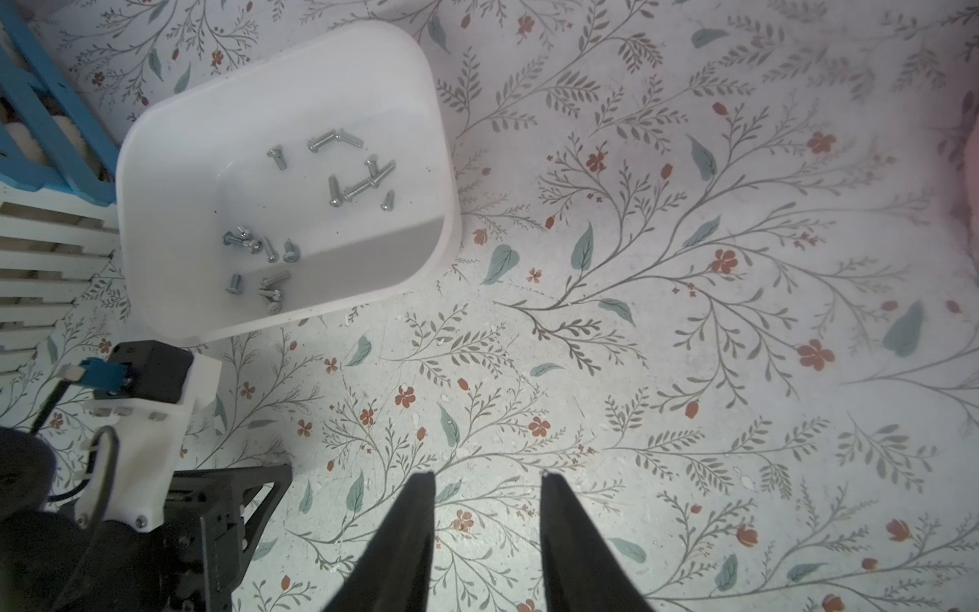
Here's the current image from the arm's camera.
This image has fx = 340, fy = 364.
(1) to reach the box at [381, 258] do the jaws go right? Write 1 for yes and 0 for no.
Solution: 0
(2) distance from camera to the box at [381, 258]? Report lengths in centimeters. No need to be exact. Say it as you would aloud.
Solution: twenty-seven centimetres
